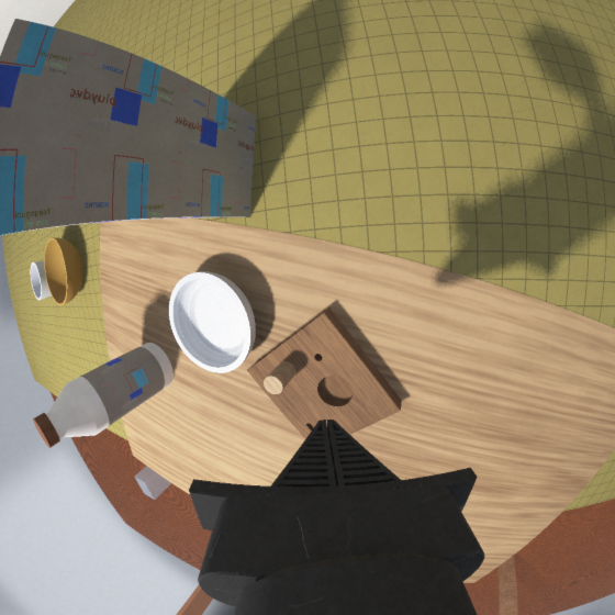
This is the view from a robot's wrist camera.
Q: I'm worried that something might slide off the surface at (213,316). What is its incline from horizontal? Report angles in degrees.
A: 0
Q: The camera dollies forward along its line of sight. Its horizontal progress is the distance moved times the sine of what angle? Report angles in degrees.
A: 25
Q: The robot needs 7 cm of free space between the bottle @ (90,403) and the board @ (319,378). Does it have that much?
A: Yes.
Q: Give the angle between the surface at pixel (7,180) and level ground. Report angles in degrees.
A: 90
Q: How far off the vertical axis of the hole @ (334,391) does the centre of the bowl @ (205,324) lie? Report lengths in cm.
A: 12
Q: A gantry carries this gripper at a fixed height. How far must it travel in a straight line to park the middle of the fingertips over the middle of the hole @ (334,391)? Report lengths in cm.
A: 4
